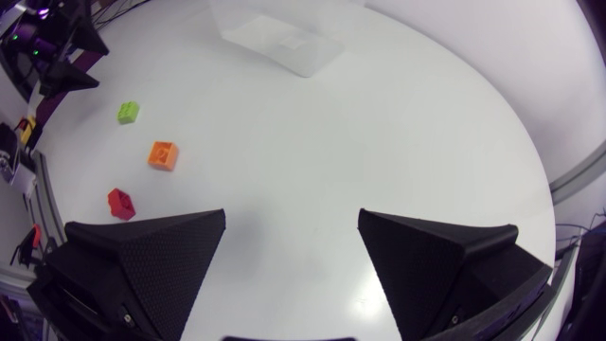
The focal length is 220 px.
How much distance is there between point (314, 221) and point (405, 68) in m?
0.35

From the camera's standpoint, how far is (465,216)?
0.24 metres

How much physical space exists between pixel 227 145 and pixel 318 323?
0.24 meters

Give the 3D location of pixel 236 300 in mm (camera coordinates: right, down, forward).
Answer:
(-61, 149, 187)

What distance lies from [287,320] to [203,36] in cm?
52.6

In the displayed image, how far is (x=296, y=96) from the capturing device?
31.1 centimetres

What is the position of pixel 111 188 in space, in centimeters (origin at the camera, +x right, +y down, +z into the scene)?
(-26.8, 4.3, 22.9)

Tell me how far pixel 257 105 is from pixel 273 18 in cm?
13.3

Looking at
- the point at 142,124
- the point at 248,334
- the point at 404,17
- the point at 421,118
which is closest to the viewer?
the point at 248,334

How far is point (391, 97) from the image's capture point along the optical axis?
32.4 cm

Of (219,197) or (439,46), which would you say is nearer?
(219,197)

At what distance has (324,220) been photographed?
0.762 feet

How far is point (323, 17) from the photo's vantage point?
0.22 metres

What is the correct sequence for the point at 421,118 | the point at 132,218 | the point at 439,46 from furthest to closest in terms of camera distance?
the point at 439,46, the point at 421,118, the point at 132,218

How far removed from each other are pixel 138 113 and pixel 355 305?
0.42 meters

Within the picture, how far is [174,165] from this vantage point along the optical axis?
25.1 cm

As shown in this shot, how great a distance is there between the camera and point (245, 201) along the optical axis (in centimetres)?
23.8

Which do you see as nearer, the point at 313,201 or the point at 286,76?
the point at 313,201

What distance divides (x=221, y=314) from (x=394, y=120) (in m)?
0.35

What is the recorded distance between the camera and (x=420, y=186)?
25.5 cm

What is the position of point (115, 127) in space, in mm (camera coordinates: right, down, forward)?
(-310, -56, 276)

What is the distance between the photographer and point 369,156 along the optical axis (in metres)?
0.27
